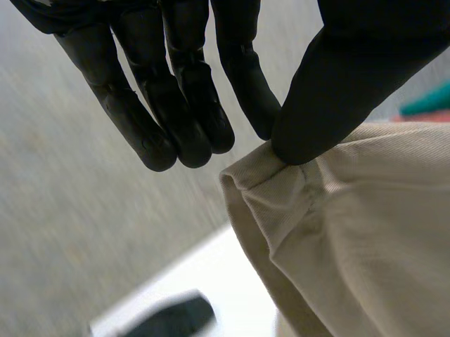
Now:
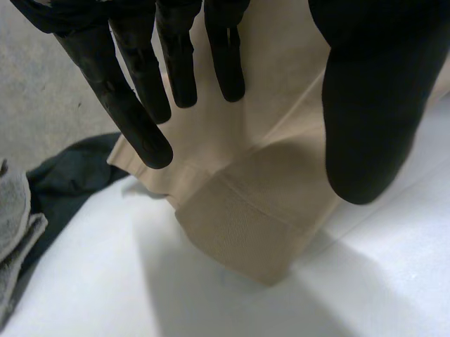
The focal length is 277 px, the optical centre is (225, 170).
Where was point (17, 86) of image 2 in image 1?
[79, 238]
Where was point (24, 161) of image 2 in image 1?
[82, 302]
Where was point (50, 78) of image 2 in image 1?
[105, 227]
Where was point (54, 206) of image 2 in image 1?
out of view
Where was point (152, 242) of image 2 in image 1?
out of view
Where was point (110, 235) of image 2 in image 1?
out of view
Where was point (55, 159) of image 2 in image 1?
[143, 324]
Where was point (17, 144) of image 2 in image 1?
[76, 288]
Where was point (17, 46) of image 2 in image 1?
[81, 207]
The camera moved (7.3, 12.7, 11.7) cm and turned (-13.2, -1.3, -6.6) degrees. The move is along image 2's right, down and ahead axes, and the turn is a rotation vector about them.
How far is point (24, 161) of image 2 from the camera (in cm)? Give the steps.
Same point in image 1: (82, 302)
Lens distortion: small
Without the rotation = (82, 302) rotated by (13.2, 1.3, 6.6) degrees = (90, 214)
Parallax in x = 90 - 24 = 66 px
Pixels from centre = 90 - 225 = -135 px
Depth = (focal length * move right - pixels from centre * move ahead) / parallax = (277 * 7.3 - (-135) * 11.7) / 66 = (2022.1 - (-1579.5)) / 66 = 3601.6 / 66 = 54.6 cm
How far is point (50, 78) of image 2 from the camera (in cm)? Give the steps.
Same point in image 1: (105, 227)
Lens distortion: small
Without the rotation = (105, 227) rotated by (13.2, 1.3, 6.6) degrees = (112, 149)
Parallax in y = 149 - 78 = 71 px
Pixels from centre = 149 - 170 = -21 px
Depth = (focal length * move down - pixels from centre * move ahead) / parallax = (277 * 12.7 - (-21) * 11.7) / 71 = (3517.9 - (-245.7)) / 71 = 3763.6 / 71 = 53.0 cm
